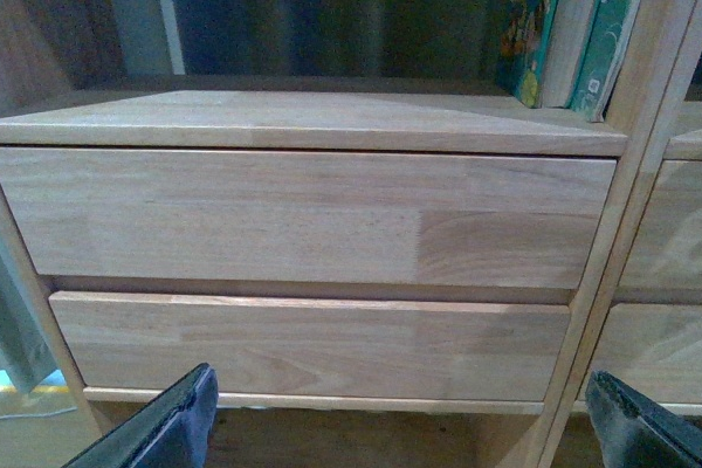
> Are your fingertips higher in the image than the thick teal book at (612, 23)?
no
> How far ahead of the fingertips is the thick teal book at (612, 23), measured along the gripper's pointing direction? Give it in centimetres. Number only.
37.0
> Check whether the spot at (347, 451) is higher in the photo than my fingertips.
no
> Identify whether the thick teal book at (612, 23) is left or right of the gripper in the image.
right
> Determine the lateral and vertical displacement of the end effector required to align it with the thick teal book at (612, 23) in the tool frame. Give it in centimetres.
right 20.7, then up 6.6
